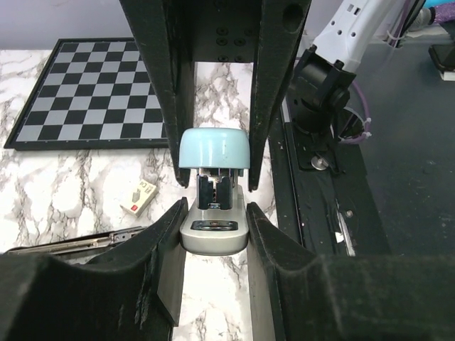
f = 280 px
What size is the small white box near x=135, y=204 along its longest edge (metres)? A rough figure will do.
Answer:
roughly 0.06m
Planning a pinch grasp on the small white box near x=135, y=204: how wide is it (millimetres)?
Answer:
roughly 32mm
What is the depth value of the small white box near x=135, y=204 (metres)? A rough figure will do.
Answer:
roughly 0.42m
